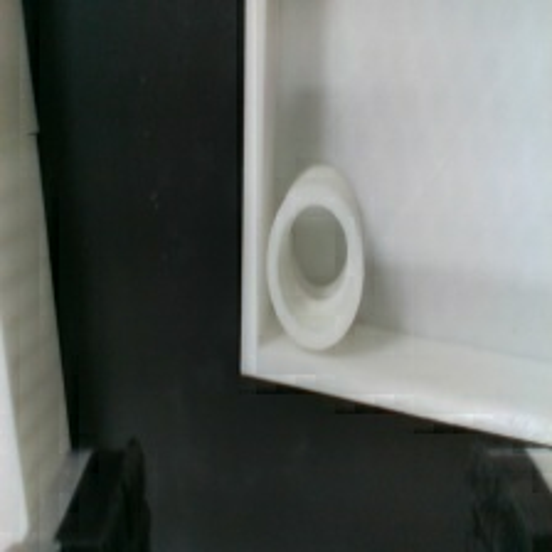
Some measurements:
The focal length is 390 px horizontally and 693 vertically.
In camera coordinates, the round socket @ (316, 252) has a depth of 0.15 m.
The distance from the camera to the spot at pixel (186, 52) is 0.15 m.
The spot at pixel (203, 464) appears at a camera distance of 0.18 m.
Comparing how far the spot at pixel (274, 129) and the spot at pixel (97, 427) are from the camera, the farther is the spot at pixel (97, 427).
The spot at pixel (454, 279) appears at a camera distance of 0.15 m.
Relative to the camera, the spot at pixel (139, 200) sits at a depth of 0.17 m.
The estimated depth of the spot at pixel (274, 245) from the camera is 0.13 m.
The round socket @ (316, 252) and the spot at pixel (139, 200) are 0.08 m apart.
